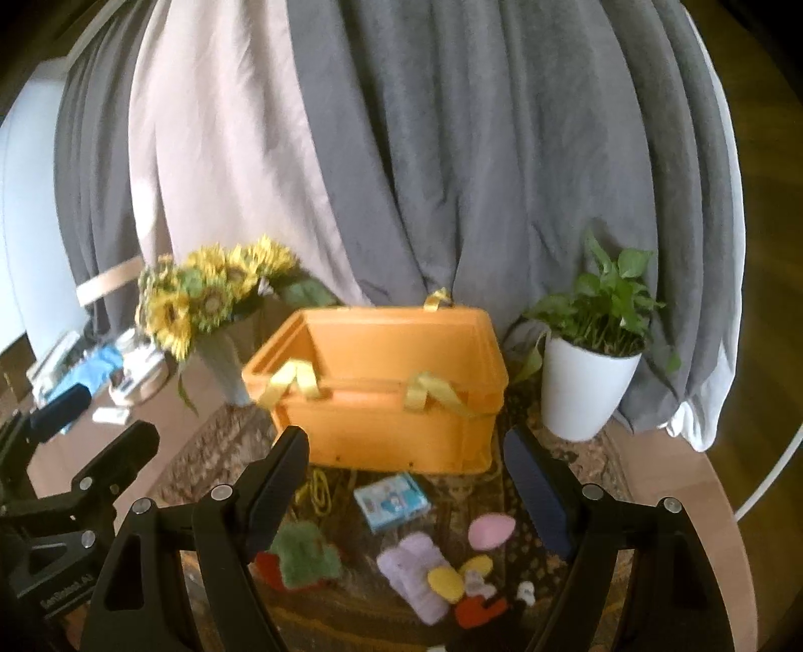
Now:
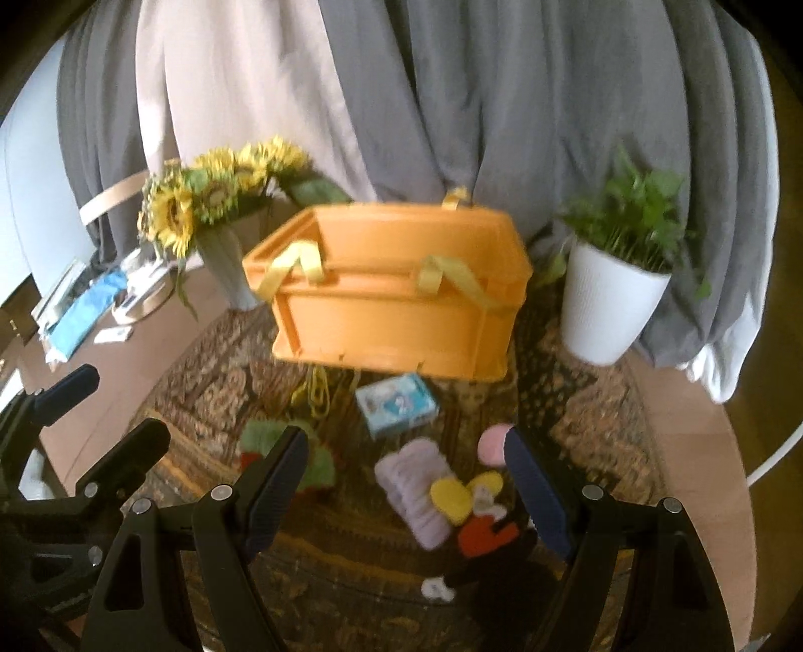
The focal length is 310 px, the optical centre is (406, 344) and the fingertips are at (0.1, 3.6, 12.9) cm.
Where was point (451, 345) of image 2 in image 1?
[439, 446]
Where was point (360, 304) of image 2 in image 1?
[353, 415]
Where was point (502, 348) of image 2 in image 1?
[486, 441]
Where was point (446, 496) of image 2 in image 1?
[441, 581]
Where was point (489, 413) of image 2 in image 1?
[476, 503]
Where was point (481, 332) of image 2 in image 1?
[465, 435]
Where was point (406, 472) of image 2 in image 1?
[406, 562]
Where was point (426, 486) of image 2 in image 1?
[424, 574]
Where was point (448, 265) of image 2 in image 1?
[431, 384]
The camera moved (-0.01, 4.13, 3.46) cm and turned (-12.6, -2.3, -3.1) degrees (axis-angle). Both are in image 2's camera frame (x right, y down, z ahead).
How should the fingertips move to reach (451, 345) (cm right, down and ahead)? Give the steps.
Same point in image 1: (439, 446)
Lens distortion: too large to triangulate
Depth: about 33.0 cm
Right of the camera: about 4.9 cm
Down from the camera: about 0.0 cm
From the fingertips = (right, down, depth) - fingertips = (4.9, 0.0, 33.0) - (0.1, 3.6, 12.9) = (4.8, -3.6, 20.1) cm
Between the fingers? no
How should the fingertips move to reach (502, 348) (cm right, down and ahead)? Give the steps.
Same point in image 1: (486, 441)
Lens distortion: too large to triangulate
Depth: about 33.5 cm
Right of the camera: about 10.7 cm
Down from the camera: about 0.4 cm
From the fingertips = (right, down, depth) - fingertips = (10.7, 0.4, 33.5) - (0.1, 3.6, 12.9) = (10.6, -3.2, 20.6) cm
Between the fingers? no
